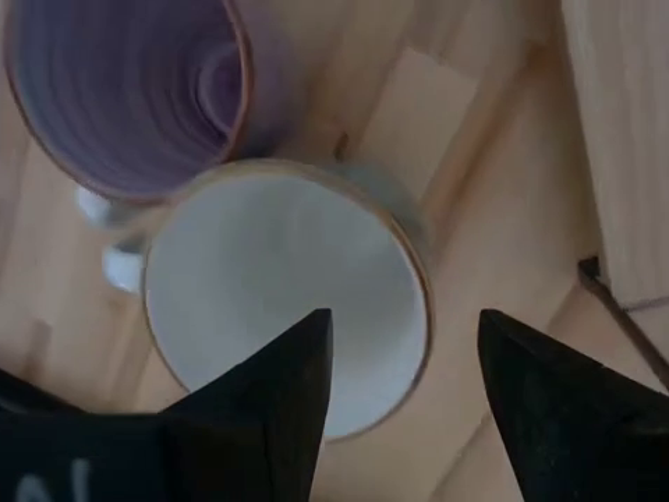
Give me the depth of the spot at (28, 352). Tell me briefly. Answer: It's about 12.5 inches away.
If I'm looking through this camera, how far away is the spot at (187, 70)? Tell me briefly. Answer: It's about 9.0 inches away.
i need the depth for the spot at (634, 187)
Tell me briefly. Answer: Approximately 6.6 inches.
